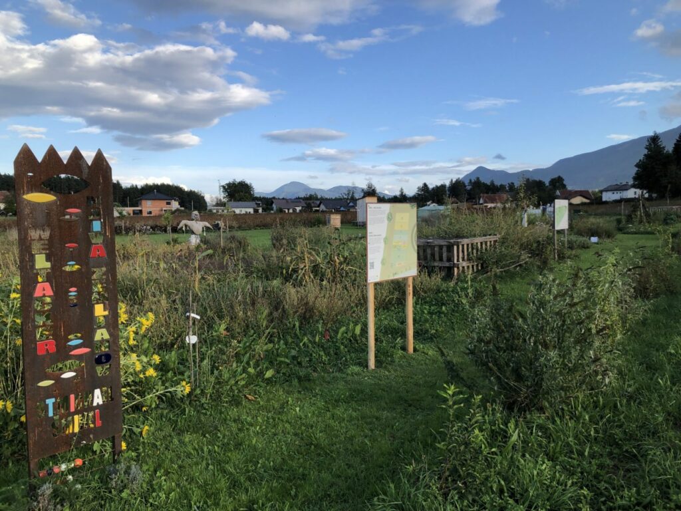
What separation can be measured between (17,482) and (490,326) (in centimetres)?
319

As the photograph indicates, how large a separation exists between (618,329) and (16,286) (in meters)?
5.27

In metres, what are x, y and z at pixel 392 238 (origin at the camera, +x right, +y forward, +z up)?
(0.58, 5.36, 0.19)

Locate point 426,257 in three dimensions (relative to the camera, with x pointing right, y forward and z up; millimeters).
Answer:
(1821, 10039, -49)

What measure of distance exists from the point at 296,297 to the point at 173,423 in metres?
2.88

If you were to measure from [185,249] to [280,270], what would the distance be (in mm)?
3799

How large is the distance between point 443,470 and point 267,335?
3.26 m

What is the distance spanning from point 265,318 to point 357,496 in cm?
316

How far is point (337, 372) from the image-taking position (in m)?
4.95

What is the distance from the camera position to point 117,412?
113 inches

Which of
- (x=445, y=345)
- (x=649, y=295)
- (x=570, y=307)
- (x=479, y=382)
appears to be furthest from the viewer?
(x=649, y=295)

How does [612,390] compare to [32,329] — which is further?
[612,390]

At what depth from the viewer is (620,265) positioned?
5531 millimetres

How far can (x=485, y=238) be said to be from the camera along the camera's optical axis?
10672 mm

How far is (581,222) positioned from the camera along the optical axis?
21391 millimetres

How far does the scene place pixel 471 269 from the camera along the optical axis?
33.3ft

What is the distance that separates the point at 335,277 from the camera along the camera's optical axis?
26.6 ft

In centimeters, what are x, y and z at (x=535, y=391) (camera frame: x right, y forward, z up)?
(131, 319, -91)

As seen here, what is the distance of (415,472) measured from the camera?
106 inches

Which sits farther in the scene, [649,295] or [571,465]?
[649,295]

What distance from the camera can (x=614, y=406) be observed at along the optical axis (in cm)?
331

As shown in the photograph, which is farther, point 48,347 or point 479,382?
point 479,382

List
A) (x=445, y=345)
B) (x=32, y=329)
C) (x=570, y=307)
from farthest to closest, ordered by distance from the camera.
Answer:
(x=445, y=345) → (x=570, y=307) → (x=32, y=329)
